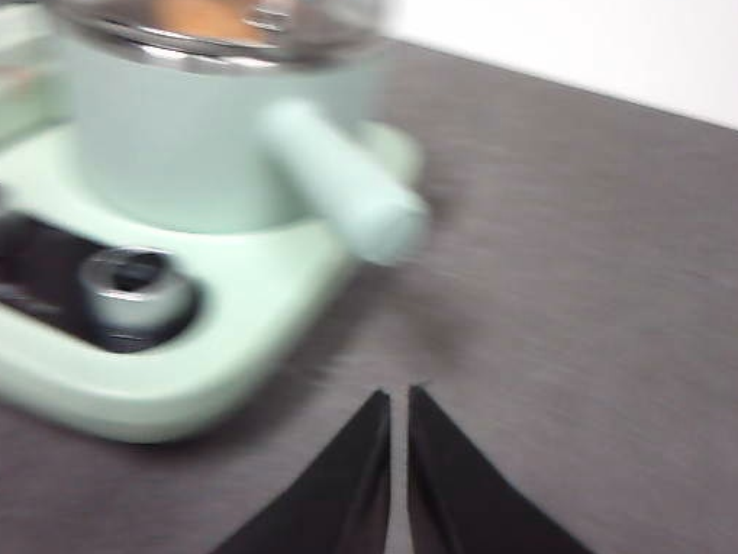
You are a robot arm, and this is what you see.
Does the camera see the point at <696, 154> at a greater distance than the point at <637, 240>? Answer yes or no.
yes
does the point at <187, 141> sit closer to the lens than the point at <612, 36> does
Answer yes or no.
yes
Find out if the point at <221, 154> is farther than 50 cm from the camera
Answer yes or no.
no
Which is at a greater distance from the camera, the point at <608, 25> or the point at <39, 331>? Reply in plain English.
Between the point at <608, 25> and the point at <39, 331>, the more distant from the lens is the point at <608, 25>.
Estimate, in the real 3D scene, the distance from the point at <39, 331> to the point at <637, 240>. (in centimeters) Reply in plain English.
The segment joining the point at <39, 331> and the point at <637, 240> has a length of 37.8 cm.
